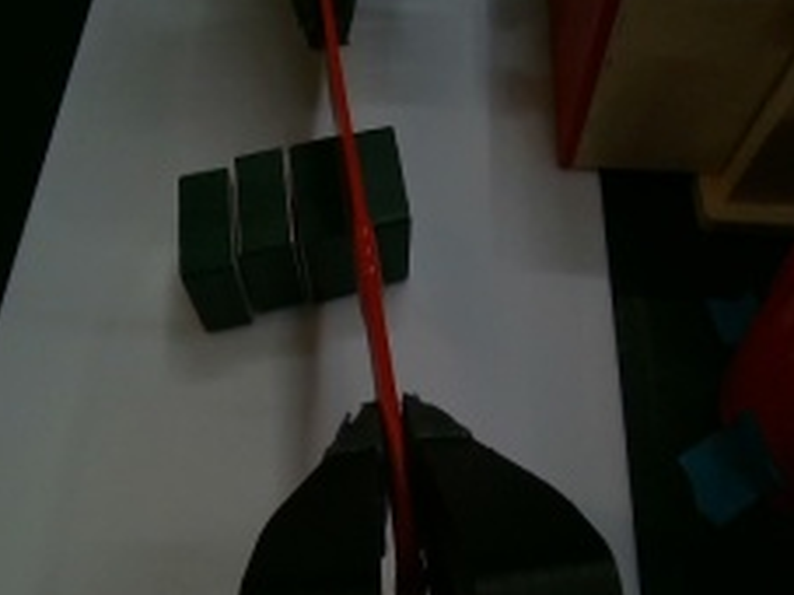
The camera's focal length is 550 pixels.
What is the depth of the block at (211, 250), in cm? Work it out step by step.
Real size ≈ 2.1 cm
Edges: (181, 255), (236, 247)
Apparent size = √((236 − 181)² + (255 − 247)²) = 56 px
Distance from the camera = focal length × real size ÷ apparent size = 550 × 2.1 ÷ 56 = 20.6 cm
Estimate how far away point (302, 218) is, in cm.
21.9
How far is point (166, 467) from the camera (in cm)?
22.3
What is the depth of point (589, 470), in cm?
22.2
